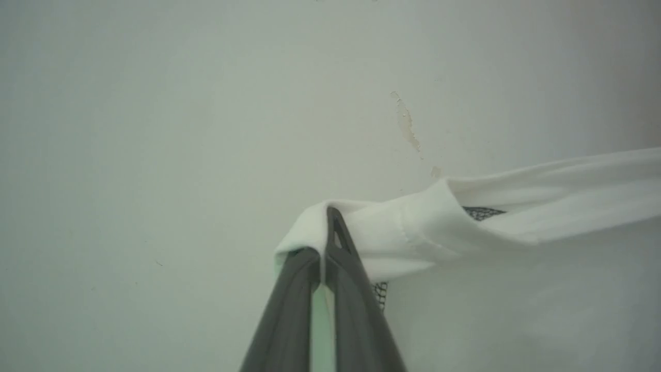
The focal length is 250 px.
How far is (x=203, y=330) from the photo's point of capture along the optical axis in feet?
1.02

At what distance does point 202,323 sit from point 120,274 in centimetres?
11.8

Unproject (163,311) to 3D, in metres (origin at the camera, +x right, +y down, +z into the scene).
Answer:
(-0.204, 0.164, 0.307)

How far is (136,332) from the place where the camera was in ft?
1.00

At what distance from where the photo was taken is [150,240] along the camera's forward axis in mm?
312

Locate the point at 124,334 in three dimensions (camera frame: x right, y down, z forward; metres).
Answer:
(-0.252, 0.192, 0.303)

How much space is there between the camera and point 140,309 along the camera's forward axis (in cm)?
30.5

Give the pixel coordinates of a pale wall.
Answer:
(206, 104)

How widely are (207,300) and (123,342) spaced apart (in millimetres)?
116

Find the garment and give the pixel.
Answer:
(413,232)

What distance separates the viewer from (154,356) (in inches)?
11.99

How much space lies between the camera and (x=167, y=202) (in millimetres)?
315

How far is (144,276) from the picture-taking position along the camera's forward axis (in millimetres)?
309

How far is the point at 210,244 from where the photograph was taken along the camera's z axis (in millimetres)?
320

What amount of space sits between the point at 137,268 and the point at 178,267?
0.05m

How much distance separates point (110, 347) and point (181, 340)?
3.48 inches
